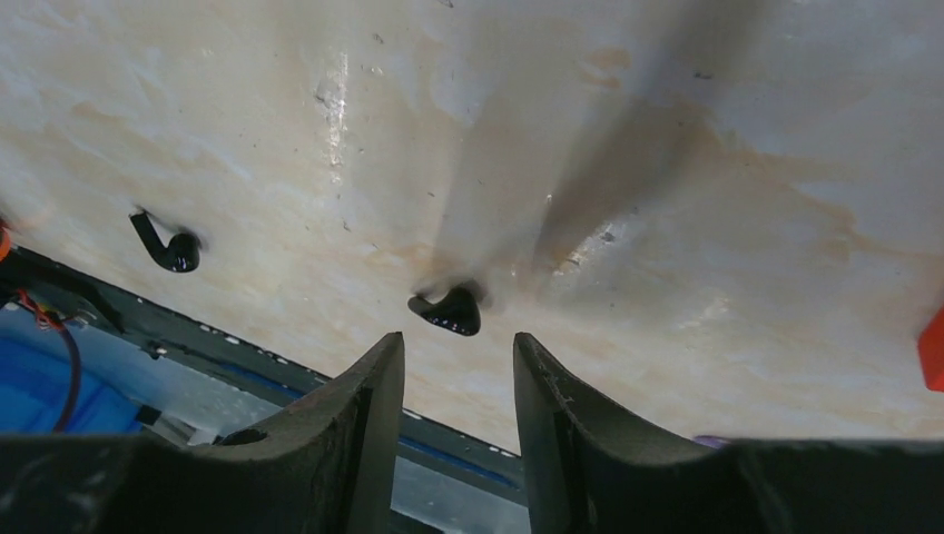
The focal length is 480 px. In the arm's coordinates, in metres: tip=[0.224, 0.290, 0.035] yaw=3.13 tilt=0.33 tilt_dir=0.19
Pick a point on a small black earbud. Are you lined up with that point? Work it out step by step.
Small black earbud: at (450, 314)
Spot straight below the gripper: (479, 286)
Gap right in the image ≈ -0.007 m
Gap up in the image ≈ -0.006 m
Image right, in the arm's axes = (cos(yaw), sin(yaw)) = (cos(3.13), sin(3.13)) = (-1.000, 0.012)
Image up, in the arm's axes = (-sin(yaw), cos(yaw)) = (-0.012, -1.000)
Move = gap right × image right + gap up × image up = -0.007 × (-1.000, 0.012) + (-0.006) × (-0.012, -1.000) = (0.007, 0.006) m
Goal = tip + move = (0.224, 0.290) + (0.007, 0.006) = (0.231, 0.296) m
Length of the move = √(0.007² + 0.006²) = 0.009 m
Lined up (within 0.02 m)? 0.009 < 0.02, so yes
